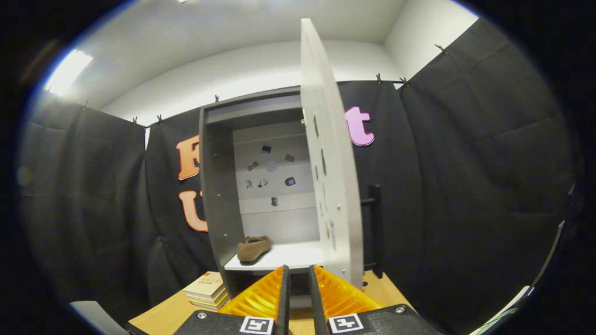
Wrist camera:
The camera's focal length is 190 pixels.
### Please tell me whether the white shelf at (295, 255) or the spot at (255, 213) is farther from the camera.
spot at (255, 213)

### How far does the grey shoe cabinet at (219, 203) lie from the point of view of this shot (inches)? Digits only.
23.8

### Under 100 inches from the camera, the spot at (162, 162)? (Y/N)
Y

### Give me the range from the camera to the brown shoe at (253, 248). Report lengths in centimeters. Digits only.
52.7

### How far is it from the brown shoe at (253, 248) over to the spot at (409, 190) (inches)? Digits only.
34.2

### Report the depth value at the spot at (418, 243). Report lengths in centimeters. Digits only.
87.3

